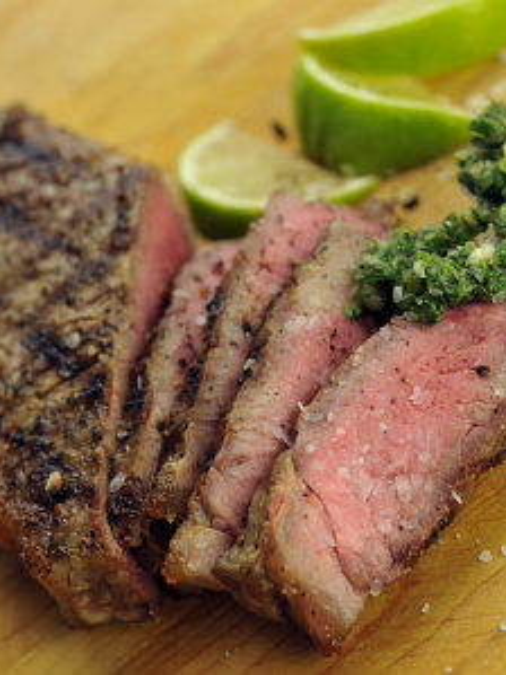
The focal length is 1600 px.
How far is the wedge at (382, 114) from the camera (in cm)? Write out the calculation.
Edge pixels: (291, 85), (469, 131)
Real size ~ 4.9 cm
Apparent size = sqrt((469 - 291)**2 + (131 - 85)**2) = 184 px
Distance from the camera = focal length * real size / apparent size = 1600 * 4.9 / 184 = 42.6 cm
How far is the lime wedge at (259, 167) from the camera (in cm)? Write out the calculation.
Edge pixels: (199, 233), (377, 180)
Real size ~ 5.1 cm
Apparent size = sqrt((377 - 199)**2 + (233 - 180)**2) = 186 px
Distance from the camera = focal length * real size / apparent size = 1600 * 5.1 / 186 = 43.9 cm
